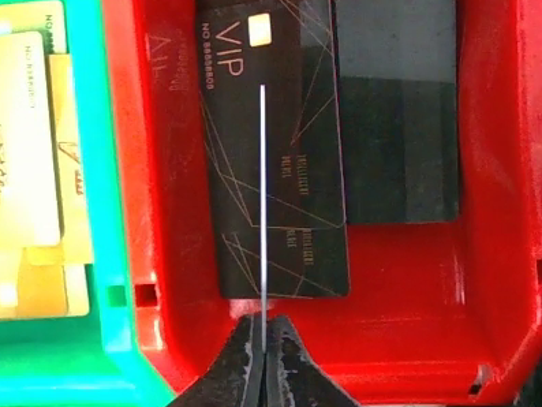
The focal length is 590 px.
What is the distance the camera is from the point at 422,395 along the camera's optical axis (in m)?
0.204

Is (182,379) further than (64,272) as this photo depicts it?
No

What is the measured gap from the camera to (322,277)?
0.729ft

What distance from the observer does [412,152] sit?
215mm

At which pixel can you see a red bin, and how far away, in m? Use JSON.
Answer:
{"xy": [505, 313], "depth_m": 0.183}

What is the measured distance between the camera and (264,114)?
0.225m

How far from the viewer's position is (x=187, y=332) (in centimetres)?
18.7

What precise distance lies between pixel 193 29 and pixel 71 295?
11.9 cm

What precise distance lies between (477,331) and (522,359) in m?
0.040

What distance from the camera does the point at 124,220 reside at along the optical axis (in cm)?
17.0

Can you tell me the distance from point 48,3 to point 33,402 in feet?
0.519

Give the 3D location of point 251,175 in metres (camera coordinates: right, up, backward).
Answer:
(-0.007, 0.010, -0.226)

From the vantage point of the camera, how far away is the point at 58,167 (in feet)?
0.797

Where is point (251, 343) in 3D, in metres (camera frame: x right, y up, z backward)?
(-0.004, -0.028, -0.117)

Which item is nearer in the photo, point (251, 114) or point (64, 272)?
point (251, 114)

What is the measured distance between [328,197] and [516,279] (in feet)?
0.245

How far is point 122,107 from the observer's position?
168 mm

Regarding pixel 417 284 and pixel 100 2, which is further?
pixel 417 284
